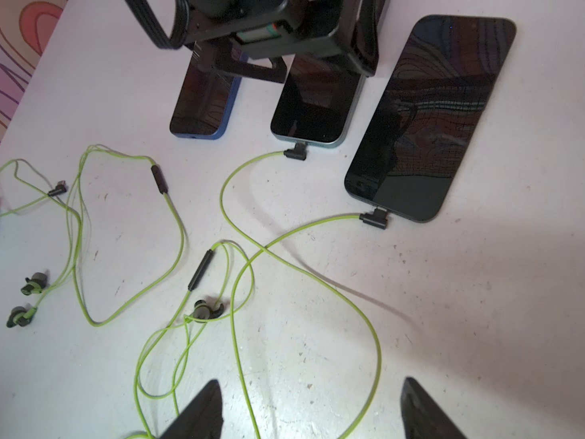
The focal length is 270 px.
how far the phone at (x=415, y=141) from gripper fingers
Roughly is fine.
=> 17 cm.
